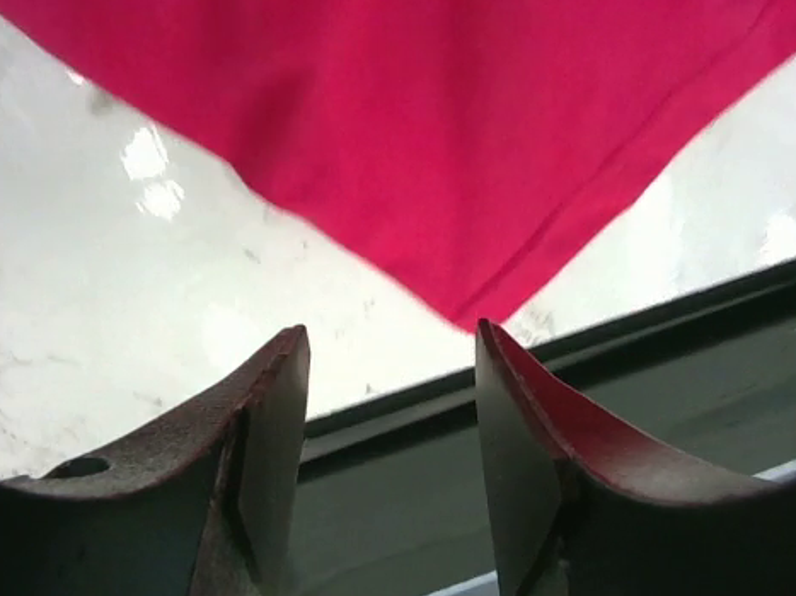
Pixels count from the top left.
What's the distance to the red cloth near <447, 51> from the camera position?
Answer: The depth is 18.6 cm.
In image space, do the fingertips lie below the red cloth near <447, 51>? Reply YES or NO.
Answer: YES.
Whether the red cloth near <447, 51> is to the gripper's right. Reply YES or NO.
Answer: YES
